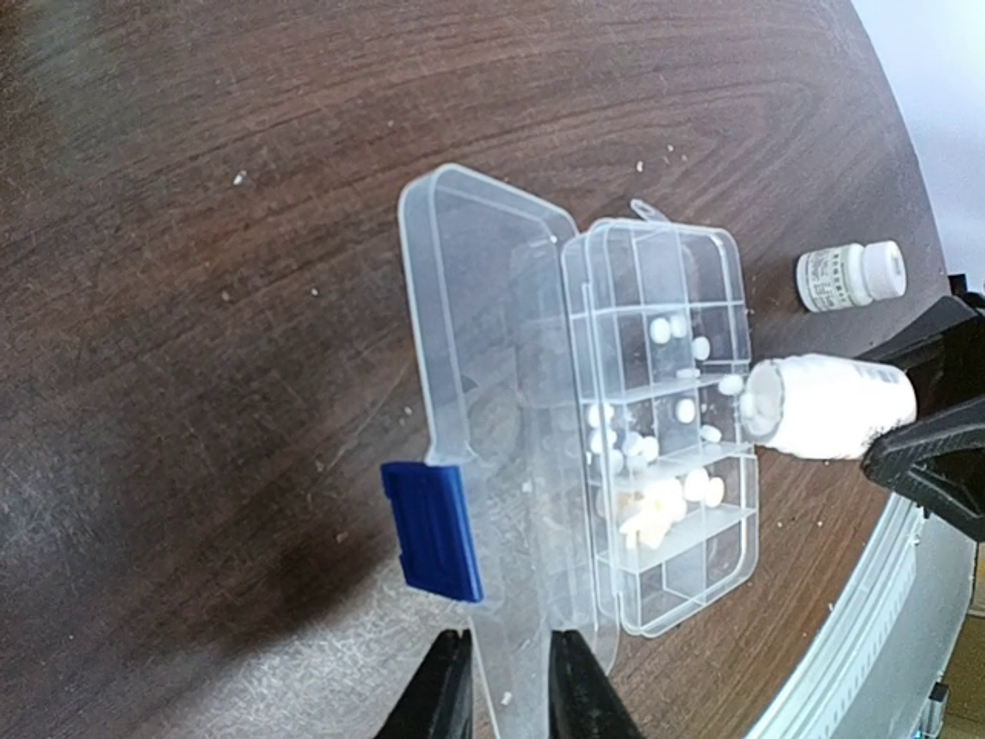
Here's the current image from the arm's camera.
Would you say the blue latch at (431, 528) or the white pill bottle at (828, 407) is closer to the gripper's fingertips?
The blue latch.

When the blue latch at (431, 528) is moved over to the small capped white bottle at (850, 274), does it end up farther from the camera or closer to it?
Farther.

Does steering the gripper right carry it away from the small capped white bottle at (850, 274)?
Nope.

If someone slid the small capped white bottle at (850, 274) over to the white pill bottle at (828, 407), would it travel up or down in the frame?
Down.

